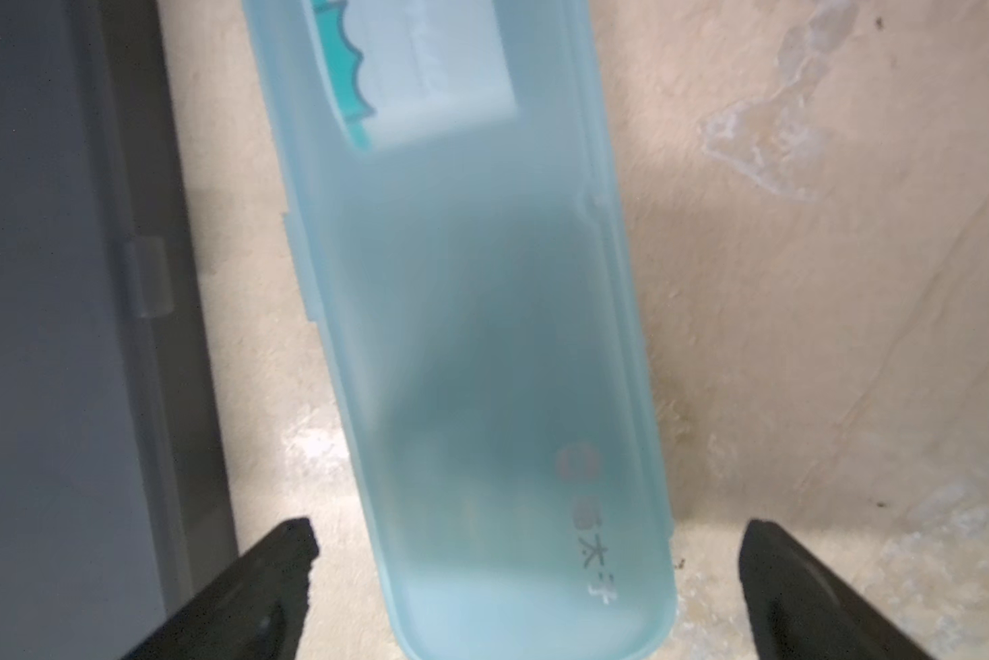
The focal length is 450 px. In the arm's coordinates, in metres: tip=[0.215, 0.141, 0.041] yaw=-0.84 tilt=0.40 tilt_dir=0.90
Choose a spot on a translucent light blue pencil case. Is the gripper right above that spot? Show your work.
Translucent light blue pencil case: at (415, 0)
Going straight down, the gripper lands at: (534, 510)
Gap right in the image ≈ -0.027 m
Gap up in the image ≈ 0.109 m
Image right, in the arm's axes = (cos(yaw), sin(yaw)) = (cos(-0.84), sin(-0.84)) = (0.667, -0.745)
Image up, in the arm's axes = (-sin(yaw), cos(yaw)) = (0.745, 0.667)
Move = gap right × image right + gap up × image up = -0.027 × (0.667, -0.745) + 0.109 × (0.745, 0.667) = (0.063, 0.093) m
Goal = tip + move = (0.215, 0.141) + (0.063, 0.093) = (0.278, 0.234) m
Length of the move = √(0.063² + 0.093²) = 0.112 m
Lined up (within 0.02 m)? 0.112 ≥ 0.02, so no
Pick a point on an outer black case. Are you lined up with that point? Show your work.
Outer black case: at (56, 455)
Going straight down, the gripper lands at: (534, 510)
Gap right in the image ≈ -0.117 m
Gap up in the image ≈ 0.011 m
Image right, in the arm's axes = (cos(yaw), sin(yaw)) = (cos(-0.84), sin(-0.84)) = (0.667, -0.745)
Image up, in the arm's axes = (-sin(yaw), cos(yaw)) = (0.745, 0.667)
Move = gap right × image right + gap up × image up = -0.117 × (0.667, -0.745) + 0.011 × (0.745, 0.667) = (-0.070, 0.095) m
Goal = tip + move = (0.215, 0.141) + (-0.070, 0.095) = (0.145, 0.236) m
Length of the move = √((-0.070)² + 0.095²) = 0.118 m
Lined up (within 0.02 m)? 0.118 ≥ 0.02, so no
